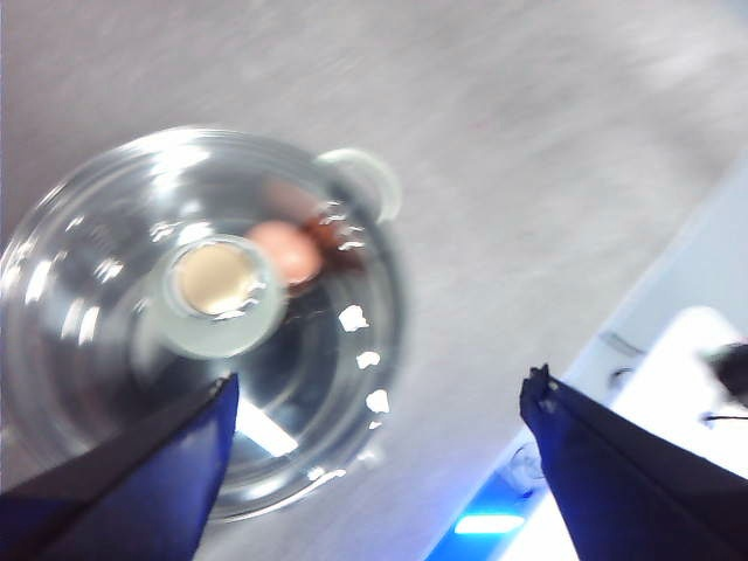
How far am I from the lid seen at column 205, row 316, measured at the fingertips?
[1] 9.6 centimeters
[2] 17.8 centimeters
2
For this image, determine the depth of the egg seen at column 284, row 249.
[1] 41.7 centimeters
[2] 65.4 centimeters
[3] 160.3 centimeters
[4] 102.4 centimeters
1
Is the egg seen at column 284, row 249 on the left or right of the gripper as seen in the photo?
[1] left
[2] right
1
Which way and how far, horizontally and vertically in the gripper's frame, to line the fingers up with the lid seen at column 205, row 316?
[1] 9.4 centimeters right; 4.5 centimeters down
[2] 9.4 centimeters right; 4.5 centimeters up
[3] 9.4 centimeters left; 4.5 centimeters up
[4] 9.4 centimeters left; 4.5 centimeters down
4
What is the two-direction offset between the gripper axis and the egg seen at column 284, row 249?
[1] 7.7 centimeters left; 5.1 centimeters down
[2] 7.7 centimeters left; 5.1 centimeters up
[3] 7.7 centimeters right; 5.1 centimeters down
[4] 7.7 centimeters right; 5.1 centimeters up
1
